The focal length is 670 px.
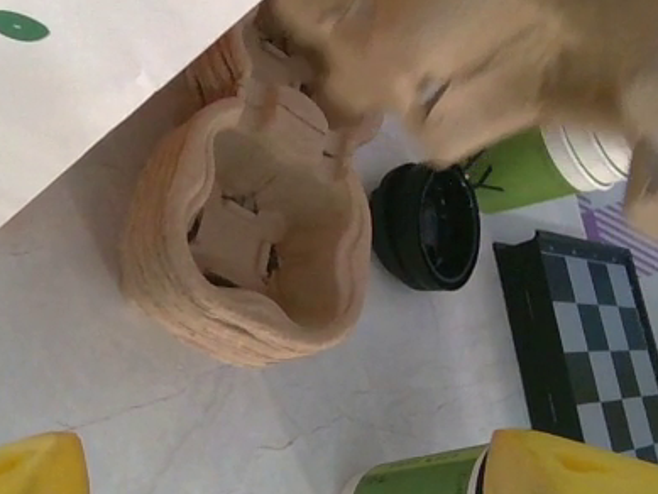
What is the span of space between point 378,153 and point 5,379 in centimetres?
31.3

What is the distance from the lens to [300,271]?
324 millimetres

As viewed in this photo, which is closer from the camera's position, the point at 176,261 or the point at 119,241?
the point at 176,261

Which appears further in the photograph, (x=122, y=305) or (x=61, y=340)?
(x=122, y=305)

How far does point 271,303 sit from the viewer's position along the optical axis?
27.6cm

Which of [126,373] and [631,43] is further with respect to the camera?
[126,373]

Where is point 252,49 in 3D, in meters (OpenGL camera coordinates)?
(-0.042, 0.107, -0.355)

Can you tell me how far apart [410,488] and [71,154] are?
0.238 meters

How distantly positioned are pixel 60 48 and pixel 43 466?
11.8cm

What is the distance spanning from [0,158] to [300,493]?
24.2 centimetres

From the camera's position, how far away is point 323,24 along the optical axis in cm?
20.4

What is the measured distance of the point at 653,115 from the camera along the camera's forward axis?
159 millimetres

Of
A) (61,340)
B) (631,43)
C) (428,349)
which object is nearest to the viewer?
(631,43)

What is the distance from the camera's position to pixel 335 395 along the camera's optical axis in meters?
0.402

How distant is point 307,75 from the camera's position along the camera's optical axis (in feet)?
1.279

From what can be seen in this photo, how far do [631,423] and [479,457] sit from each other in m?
0.312

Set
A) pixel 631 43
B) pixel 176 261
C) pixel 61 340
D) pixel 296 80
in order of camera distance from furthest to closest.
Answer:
pixel 296 80 → pixel 61 340 → pixel 176 261 → pixel 631 43

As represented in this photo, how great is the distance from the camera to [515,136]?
1.642 feet

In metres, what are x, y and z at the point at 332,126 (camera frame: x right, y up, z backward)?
(0.001, 0.060, -0.326)

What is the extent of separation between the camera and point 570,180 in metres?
0.489

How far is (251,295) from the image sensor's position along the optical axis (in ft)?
0.890

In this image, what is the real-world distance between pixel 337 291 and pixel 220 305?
65mm

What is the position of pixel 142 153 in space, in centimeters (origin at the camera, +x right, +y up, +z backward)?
(-10.0, 5.0, -35.0)
